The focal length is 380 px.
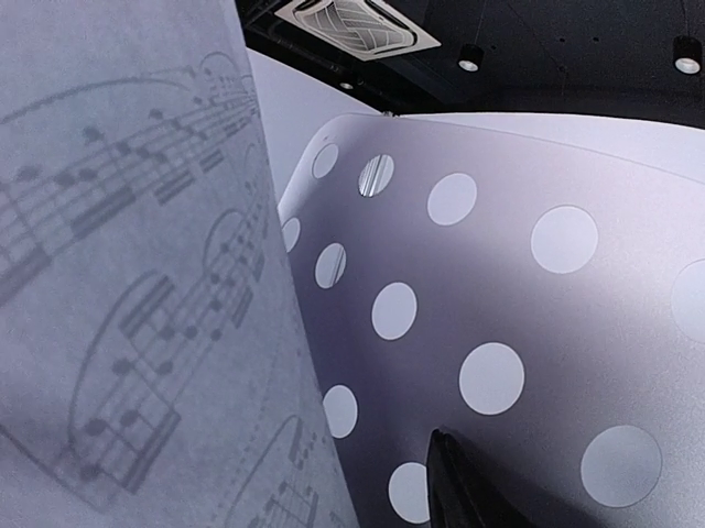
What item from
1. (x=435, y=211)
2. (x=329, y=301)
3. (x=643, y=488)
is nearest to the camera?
(x=643, y=488)

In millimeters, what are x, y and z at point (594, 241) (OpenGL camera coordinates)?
(57, 5, -76)

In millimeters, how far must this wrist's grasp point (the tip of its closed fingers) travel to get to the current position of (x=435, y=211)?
74

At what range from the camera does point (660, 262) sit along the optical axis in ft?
0.210

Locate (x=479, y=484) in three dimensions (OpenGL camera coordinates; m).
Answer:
(0.026, -0.046, -0.066)

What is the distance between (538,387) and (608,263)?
33 millimetres

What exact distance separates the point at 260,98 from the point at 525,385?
0.691 m

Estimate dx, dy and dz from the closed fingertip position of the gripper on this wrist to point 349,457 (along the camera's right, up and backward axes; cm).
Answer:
(-0.3, -1.0, -1.5)

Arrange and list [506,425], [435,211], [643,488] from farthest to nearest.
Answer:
[435,211] > [506,425] > [643,488]

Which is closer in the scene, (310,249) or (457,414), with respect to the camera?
(457,414)

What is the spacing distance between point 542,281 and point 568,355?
19 millimetres

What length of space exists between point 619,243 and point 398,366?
0.069 metres

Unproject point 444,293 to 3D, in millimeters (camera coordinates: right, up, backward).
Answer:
(25, -9, -103)

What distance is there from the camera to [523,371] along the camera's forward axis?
0.081m

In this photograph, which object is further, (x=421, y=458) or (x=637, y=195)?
(x=421, y=458)

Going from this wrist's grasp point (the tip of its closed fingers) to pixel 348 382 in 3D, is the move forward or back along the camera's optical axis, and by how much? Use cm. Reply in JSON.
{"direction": "forward", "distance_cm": 2.5}

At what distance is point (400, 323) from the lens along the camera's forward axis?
11.0cm

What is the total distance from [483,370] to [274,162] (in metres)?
0.671

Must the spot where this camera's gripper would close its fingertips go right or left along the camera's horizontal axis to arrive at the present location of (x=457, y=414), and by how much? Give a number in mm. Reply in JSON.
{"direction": "right", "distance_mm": 25}

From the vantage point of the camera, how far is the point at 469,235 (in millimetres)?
102

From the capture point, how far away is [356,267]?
5.08 inches

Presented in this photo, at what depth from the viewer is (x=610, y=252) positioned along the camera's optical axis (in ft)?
0.239

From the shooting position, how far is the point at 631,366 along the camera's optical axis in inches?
2.49

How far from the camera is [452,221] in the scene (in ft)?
0.351

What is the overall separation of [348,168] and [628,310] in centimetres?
11.6

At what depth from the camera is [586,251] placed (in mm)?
77

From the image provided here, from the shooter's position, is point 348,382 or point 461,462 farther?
point 348,382
